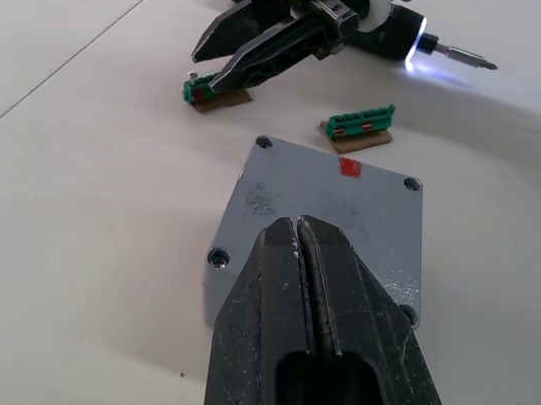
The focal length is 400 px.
Question: Estimate the extra distance from the camera to the electric screwdriver at pixel (410, 34) compared with the box at pixel (322, 197). I need it in meters.
Answer: by 0.156 m

Question: What's the distance from my viewpoint to the point at (54, 122), in meters?
Answer: The camera is 0.252 m from the point at (54, 122).

Question: distance from camera to the point at (396, 315), in meters?
Answer: It's roughly 0.066 m from the lens.

Question: The point at (180, 334) vs the point at (318, 13): is the first one nearer the camera? Return a boolean.
Answer: True

Question: The point at (326, 186) is how far from the camera, in meters?
Answer: I'd say 0.169 m.

Question: Work out how far the point at (216, 26) is from the camera's viewpoint. I need it in meters.
Answer: It's 0.259 m away.

